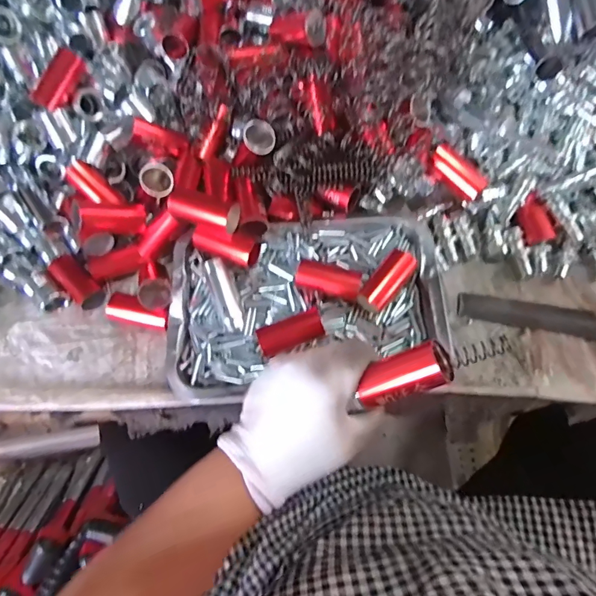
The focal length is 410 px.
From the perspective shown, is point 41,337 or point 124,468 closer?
point 41,337

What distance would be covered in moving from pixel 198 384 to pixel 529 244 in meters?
0.358

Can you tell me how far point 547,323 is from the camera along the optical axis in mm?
407

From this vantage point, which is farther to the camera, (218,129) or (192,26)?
(192,26)

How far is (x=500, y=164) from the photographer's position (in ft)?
1.434

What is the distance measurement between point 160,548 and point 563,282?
0.434 m

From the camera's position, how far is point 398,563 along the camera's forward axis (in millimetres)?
265

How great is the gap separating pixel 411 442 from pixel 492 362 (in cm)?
60.3

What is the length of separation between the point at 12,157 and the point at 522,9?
1.871 feet

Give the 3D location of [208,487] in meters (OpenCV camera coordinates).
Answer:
(-0.064, 0.136, 0.295)

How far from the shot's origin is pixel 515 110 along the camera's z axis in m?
0.443

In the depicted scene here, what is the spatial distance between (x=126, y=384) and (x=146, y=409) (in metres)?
0.035

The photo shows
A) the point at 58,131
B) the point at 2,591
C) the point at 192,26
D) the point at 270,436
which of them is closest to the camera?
the point at 270,436

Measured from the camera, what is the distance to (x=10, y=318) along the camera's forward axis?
436 millimetres

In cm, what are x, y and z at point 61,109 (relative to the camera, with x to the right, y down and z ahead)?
(-24.1, -19.2, 41.9)

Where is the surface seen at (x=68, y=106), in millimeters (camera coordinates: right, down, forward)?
(-240, -201, 430)

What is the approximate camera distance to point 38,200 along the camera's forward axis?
0.427 metres

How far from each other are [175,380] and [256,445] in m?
0.132

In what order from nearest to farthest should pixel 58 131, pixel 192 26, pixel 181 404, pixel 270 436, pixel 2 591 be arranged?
pixel 270 436 → pixel 181 404 → pixel 58 131 → pixel 192 26 → pixel 2 591

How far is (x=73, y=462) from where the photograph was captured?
0.858 meters

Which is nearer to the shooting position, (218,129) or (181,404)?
(181,404)

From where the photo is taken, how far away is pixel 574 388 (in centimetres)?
38.4

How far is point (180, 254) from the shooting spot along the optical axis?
414 millimetres
